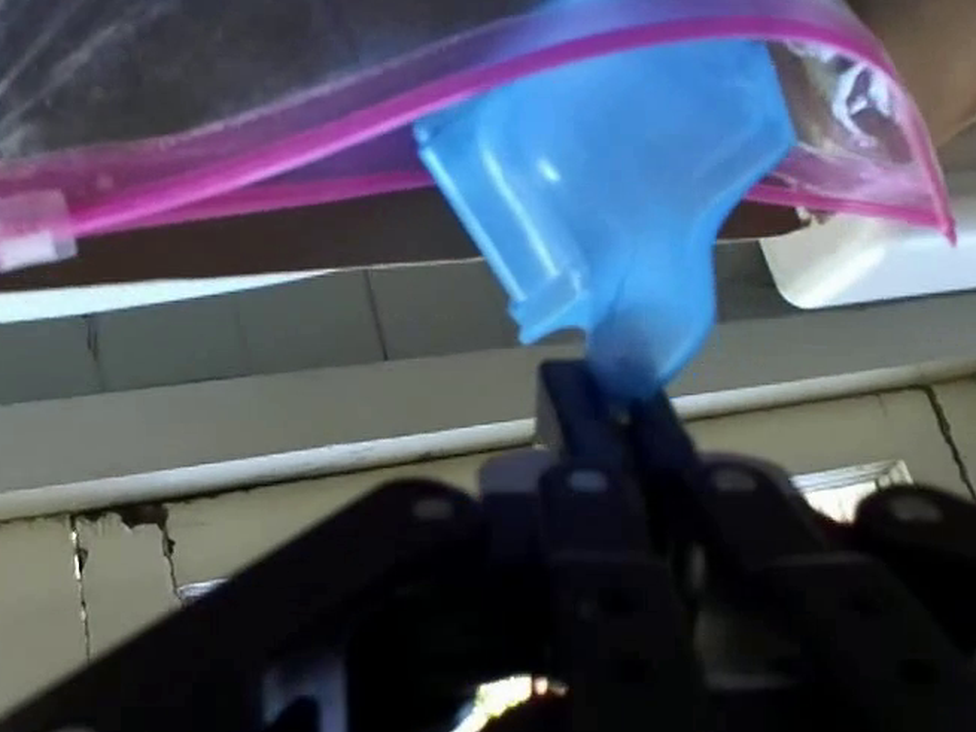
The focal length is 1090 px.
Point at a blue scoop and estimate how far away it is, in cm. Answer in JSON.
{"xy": [598, 161], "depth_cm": 15.5}
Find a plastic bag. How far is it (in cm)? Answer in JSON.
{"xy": [175, 99], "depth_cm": 16.8}
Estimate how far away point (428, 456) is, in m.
0.629
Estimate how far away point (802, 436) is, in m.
0.719
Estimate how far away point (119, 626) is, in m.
0.557
